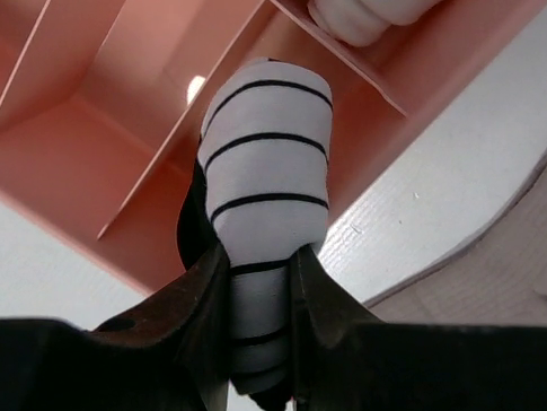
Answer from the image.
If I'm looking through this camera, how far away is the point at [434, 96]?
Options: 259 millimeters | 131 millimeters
131 millimeters
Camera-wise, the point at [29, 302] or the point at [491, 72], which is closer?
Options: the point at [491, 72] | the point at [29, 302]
the point at [491, 72]
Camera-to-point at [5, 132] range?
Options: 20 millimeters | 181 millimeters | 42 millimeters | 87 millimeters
181 millimeters
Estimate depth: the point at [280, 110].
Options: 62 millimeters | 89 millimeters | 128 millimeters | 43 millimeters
128 millimeters
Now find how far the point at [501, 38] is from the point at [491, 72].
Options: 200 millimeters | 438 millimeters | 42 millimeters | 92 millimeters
92 millimeters
